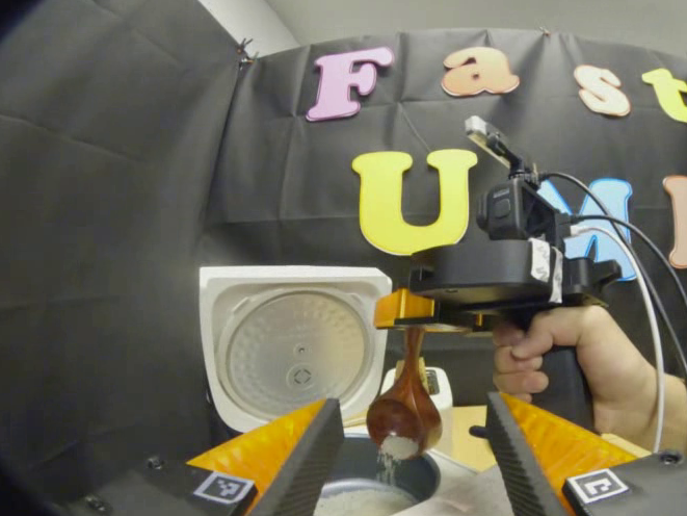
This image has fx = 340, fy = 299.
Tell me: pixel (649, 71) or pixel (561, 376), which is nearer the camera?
pixel (561, 376)
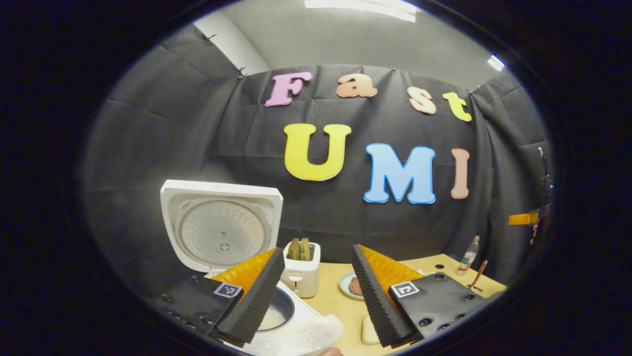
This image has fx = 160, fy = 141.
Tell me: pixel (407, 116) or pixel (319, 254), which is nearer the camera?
pixel (319, 254)
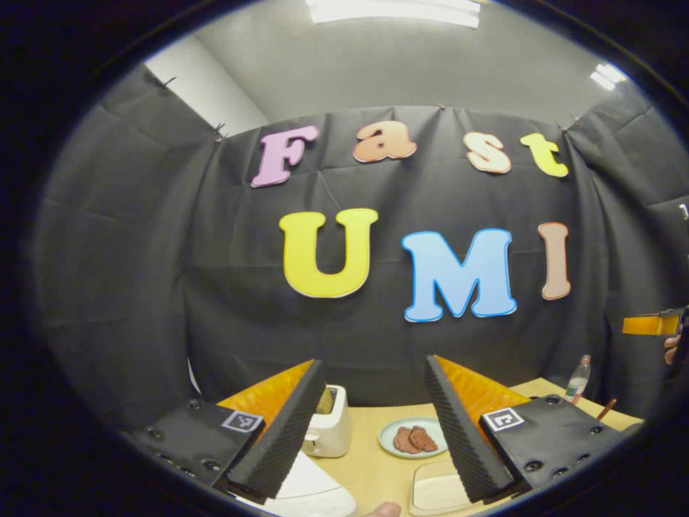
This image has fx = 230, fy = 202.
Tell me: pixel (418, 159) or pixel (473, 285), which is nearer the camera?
pixel (473, 285)
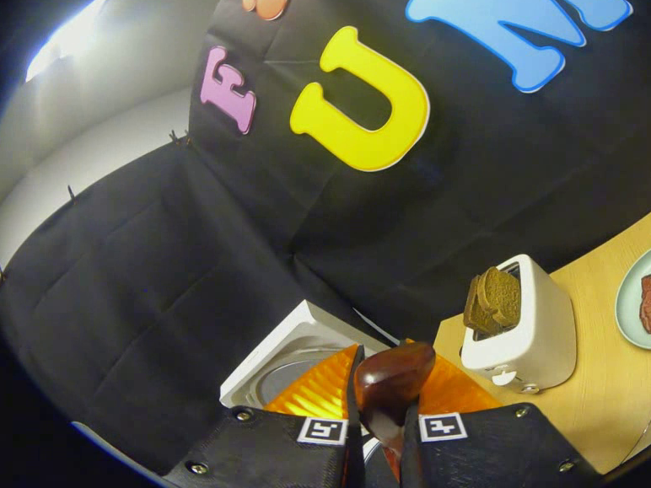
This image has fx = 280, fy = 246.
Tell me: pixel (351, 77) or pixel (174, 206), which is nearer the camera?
pixel (351, 77)
